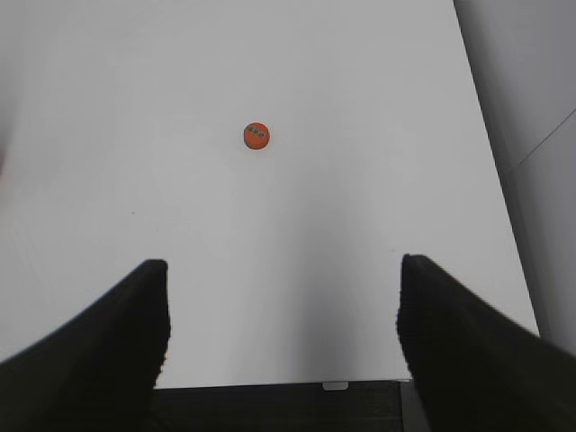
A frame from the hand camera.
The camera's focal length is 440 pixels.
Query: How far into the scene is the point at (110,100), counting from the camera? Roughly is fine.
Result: 0.52 metres
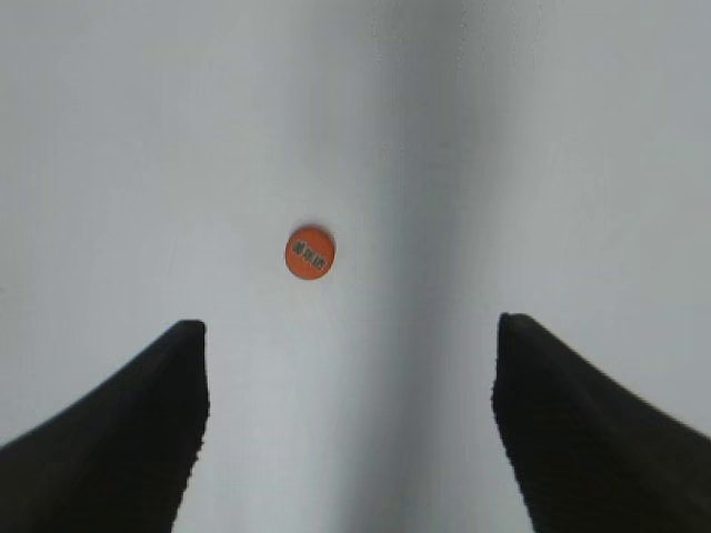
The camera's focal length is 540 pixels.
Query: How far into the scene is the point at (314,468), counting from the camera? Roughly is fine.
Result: 0.35 metres
